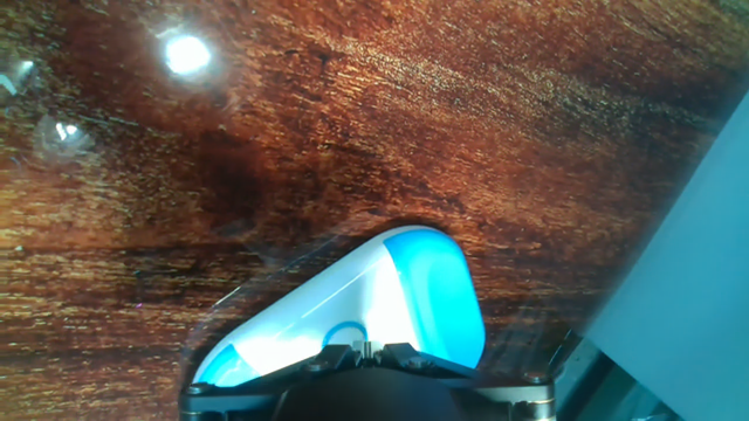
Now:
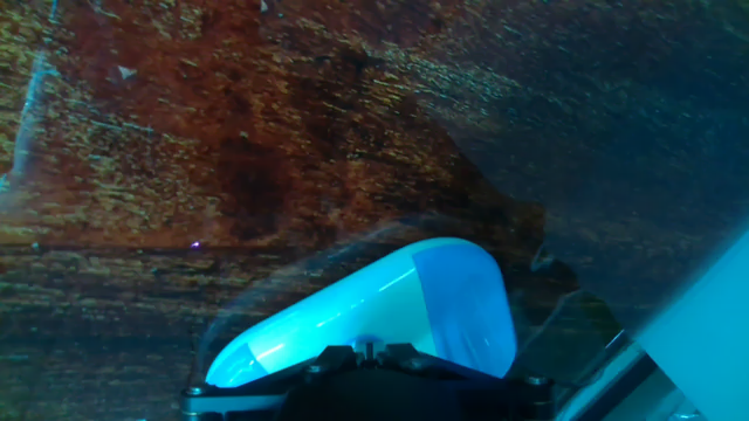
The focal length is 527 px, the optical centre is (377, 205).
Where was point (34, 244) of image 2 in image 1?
[18, 248]
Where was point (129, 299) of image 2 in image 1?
[111, 306]
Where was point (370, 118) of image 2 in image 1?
[336, 110]
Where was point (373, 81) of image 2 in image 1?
[337, 73]
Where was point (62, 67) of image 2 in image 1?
[53, 62]
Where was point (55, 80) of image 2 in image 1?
[46, 75]
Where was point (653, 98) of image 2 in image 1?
[574, 88]
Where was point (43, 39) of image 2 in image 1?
[36, 34]
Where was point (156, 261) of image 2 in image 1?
[138, 262]
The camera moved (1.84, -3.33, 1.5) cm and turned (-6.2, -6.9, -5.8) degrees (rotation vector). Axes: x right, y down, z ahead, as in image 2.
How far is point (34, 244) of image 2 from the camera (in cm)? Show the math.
Match in image 1: (18, 248)
Lens distortion: small
Without the rotation = (18, 248) rotated by (6.2, 6.9, 5.8) degrees = (105, 159)
Shift in y = 159 - 244 = -85 px
Pixels from centre = 159 - 205 = -46 px
Depth = (focal length * move down - pixels from centre * move ahead) / shift = (527 * (-3.33) - (-46) * 1.5) / (-85) = (-1754.91 - (-69)) / (-85) = -1685.91 / (-85) = 19.8 cm
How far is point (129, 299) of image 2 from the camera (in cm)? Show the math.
Match in image 1: (111, 306)
Lens distortion: small
Without the rotation = (111, 306) rotated by (6.2, 6.9, 5.8) degrees = (184, 222)
Shift in y = 222 - 299 = -77 px
Pixels from centre = 222 - 205 = 17 px
Depth = (focal length * move down - pixels from centre * move ahead) / shift = (527 * (-3.33) - 17 * 1.5) / (-77) = (-1754.91 - 25.5) / (-77) = -1780.41 / (-77) = 23.1 cm
